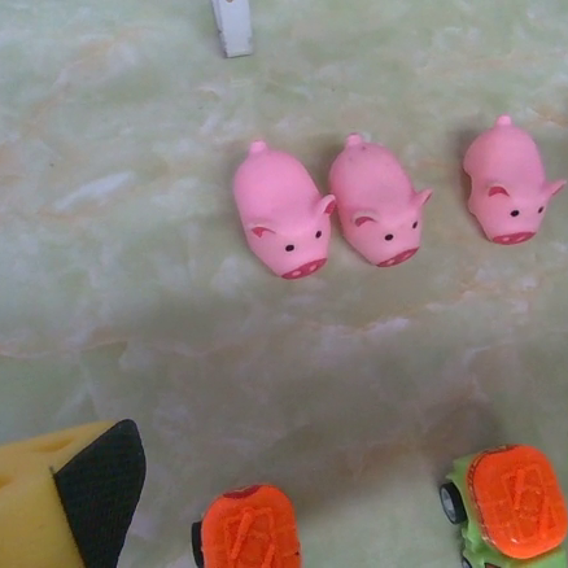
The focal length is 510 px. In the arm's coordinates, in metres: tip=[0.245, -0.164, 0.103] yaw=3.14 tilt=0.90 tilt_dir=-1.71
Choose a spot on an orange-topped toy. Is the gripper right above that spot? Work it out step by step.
Orange-topped toy: at (502, 493)
Going straight down, the gripper lands at: (323, 435)
Offset right in the picture ≈ 0.049 m
Offset up in the picture ≈ -0.017 m
Picture right, in the arm's axes = (cos(yaw), sin(yaw)) = (cos(3.14), sin(3.14)) = (-1.000, 0.002)
Picture up, in the arm's axes = (-sin(yaw), cos(yaw)) = (-0.002, -1.000)
Move = offset right × picture right + offset up × picture up = 0.049 × (-1.000, 0.002) + (-0.017) × (-0.002, -1.000) = (-0.049, 0.017) m
Goal = tip + move = (0.245, -0.164) + (-0.049, 0.017) = (0.196, -0.147) m
Length of the move = √((-0.049)² + 0.017²) = 0.052 m
Lined up (within 0.02 m)? 0.052 ≥ 0.02, so no
